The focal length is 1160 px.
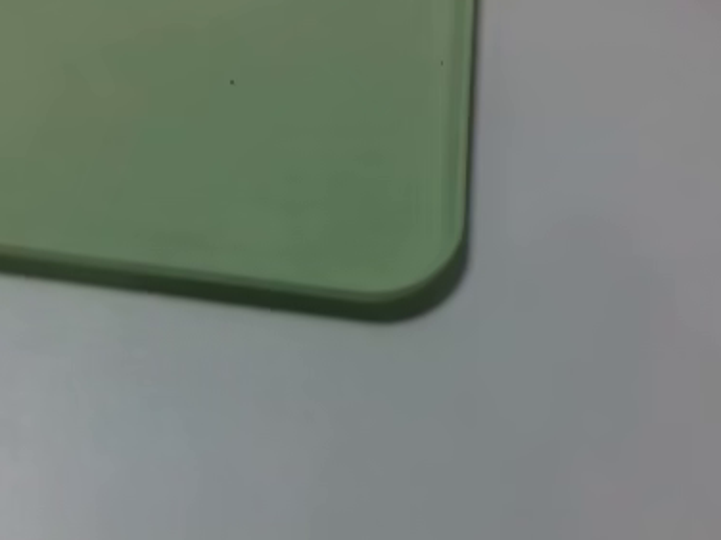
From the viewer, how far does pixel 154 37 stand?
40.2 cm

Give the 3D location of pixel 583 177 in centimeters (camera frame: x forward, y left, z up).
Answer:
(39.9, -7.4, 3.1)

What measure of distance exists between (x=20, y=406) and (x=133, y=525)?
4.9 centimetres

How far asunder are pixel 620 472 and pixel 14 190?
0.676 feet

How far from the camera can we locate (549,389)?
358 millimetres

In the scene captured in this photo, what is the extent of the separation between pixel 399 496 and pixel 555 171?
129 mm

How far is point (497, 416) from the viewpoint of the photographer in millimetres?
351

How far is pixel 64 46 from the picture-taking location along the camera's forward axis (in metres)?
0.395

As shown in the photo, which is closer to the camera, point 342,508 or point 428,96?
point 342,508

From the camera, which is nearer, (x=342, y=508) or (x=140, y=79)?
(x=342, y=508)

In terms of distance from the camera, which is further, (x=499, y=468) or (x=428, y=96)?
(x=428, y=96)

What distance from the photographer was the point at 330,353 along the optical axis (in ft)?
1.160

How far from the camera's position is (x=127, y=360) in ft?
1.127

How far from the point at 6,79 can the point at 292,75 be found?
9.6cm

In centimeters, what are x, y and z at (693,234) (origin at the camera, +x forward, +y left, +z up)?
(39.3, -10.9, 1.1)

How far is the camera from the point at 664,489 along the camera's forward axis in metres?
0.347

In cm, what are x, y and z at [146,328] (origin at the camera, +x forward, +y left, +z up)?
(35.0, 6.5, -1.8)

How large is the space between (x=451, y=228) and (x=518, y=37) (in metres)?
0.089

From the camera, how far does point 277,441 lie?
0.337 meters

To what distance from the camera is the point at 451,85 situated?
40.7 cm

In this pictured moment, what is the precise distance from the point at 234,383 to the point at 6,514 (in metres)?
0.075
